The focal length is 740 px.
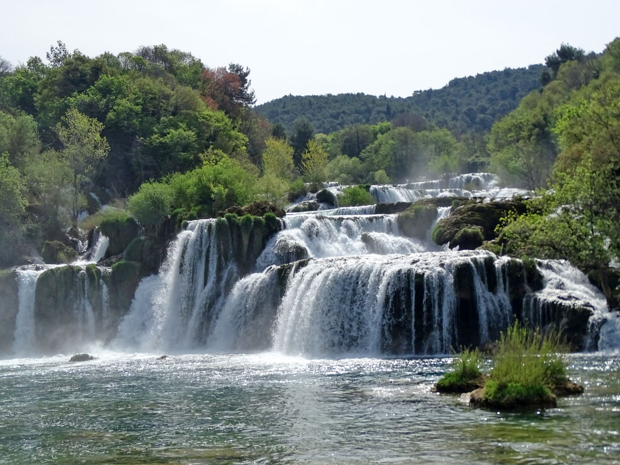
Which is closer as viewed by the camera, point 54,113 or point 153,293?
point 153,293

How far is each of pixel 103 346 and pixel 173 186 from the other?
14117 millimetres

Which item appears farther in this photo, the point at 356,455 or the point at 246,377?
the point at 246,377

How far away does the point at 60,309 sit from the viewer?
39750mm

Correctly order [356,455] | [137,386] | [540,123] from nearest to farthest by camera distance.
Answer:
[356,455] < [137,386] < [540,123]

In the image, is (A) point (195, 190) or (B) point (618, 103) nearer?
(B) point (618, 103)

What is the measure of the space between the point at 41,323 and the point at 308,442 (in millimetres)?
28348

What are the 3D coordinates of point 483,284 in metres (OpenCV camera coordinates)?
(6.96, 2.08, 29.50)

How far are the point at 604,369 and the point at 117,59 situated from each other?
213ft

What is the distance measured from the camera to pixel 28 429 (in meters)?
18.1

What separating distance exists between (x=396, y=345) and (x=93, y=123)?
38.0m

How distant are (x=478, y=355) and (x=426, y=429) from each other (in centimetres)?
563

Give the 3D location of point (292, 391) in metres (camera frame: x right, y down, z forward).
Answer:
(-0.51, 4.67, 21.62)

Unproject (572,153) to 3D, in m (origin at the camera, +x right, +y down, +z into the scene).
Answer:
(13.38, -4.04, 37.41)

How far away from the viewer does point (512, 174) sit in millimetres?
65312

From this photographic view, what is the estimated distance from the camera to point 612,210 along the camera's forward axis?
23469mm

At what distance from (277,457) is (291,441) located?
123cm

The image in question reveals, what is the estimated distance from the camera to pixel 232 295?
36.9 metres

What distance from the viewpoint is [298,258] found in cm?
3941

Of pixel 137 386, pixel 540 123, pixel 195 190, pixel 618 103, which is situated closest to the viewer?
pixel 137 386

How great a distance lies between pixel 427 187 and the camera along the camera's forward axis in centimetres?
6556

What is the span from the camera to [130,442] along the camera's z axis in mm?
15953

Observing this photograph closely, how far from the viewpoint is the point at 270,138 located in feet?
258
